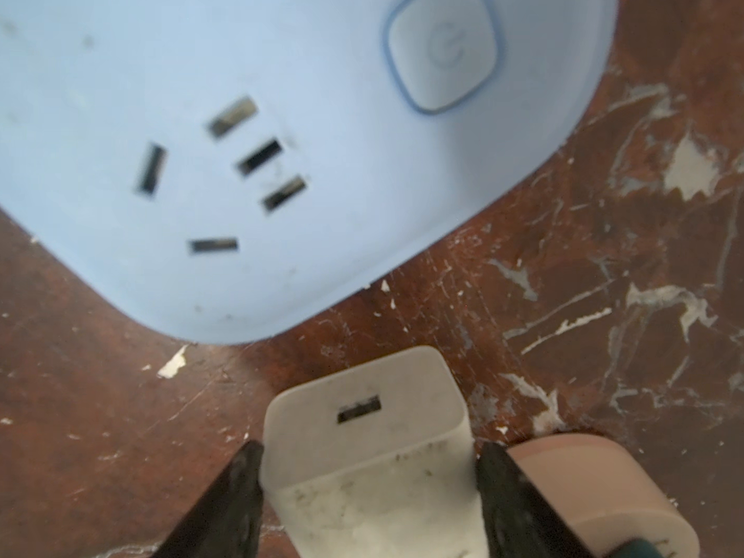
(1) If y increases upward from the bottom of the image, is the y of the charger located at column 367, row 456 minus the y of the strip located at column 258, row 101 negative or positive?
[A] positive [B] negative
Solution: B
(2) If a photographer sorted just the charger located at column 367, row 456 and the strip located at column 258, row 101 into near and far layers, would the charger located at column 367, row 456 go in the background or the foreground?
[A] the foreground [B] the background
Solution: B
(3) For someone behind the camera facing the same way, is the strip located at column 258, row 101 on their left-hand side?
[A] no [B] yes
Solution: B
